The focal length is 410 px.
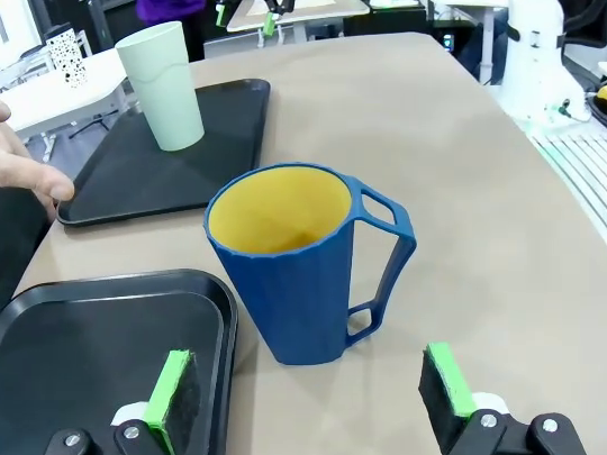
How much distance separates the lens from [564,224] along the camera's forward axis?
0.320 m

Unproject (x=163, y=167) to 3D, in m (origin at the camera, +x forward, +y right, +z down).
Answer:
(0.482, -0.173, -0.075)

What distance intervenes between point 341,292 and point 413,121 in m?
0.342

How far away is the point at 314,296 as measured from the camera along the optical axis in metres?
0.201

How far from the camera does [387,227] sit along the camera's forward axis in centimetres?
19.5

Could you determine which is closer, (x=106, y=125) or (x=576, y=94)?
(x=576, y=94)

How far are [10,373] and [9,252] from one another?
0.187m

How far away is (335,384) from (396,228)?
11.2 centimetres

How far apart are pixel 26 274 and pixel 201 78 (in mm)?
517

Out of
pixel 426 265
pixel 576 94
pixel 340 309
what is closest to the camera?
pixel 340 309

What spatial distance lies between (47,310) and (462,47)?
240.6 centimetres

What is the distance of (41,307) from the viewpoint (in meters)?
0.328

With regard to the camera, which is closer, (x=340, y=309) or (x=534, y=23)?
(x=340, y=309)

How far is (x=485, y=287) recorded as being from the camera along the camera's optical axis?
28.3 cm

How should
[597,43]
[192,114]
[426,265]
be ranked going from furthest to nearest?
[597,43] > [192,114] > [426,265]

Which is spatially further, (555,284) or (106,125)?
(106,125)

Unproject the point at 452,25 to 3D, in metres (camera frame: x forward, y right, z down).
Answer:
(2.001, 0.831, -1.148)

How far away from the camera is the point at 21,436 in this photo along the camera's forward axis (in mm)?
226

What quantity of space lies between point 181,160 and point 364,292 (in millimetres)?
307

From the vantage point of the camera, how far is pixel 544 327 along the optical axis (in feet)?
0.809

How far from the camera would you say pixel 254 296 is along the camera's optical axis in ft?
0.666

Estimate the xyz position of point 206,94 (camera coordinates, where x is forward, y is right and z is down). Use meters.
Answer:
(0.649, -0.163, -0.224)

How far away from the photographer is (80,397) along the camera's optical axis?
0.252 metres
